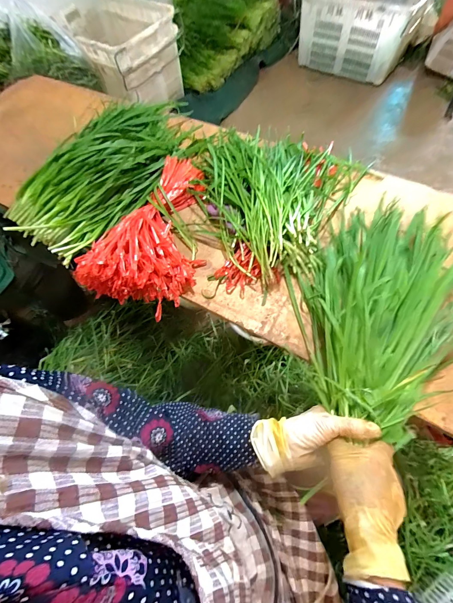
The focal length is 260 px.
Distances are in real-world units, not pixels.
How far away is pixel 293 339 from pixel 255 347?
0.565m

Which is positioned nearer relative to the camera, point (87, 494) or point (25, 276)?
point (87, 494)

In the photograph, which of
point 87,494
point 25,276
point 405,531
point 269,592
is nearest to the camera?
point 87,494

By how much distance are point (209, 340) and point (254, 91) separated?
180.6 cm

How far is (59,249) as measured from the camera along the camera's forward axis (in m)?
0.521

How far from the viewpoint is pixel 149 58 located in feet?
4.452

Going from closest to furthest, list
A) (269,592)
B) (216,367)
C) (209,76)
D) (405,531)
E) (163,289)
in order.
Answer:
(269,592) → (163,289) → (405,531) → (216,367) → (209,76)

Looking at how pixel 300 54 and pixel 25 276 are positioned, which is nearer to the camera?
pixel 25 276

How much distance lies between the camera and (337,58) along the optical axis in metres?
1.729

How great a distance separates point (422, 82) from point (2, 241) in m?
2.446

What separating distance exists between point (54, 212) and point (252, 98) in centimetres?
191.4

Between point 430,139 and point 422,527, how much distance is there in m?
1.840

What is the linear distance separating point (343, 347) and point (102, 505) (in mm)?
324

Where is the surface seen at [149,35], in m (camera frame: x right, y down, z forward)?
(-0.390, -1.357, 1.347)

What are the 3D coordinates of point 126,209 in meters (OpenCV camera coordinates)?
(-0.218, -0.202, 0.577)

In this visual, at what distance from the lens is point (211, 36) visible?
1804mm

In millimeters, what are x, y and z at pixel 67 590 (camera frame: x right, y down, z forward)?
(-73, 132, 121)

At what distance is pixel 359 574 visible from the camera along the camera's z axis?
226 millimetres

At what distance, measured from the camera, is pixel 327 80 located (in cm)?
180.8

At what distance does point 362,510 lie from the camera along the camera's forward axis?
0.835 ft

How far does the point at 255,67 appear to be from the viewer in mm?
1908

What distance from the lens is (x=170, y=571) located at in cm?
18.3
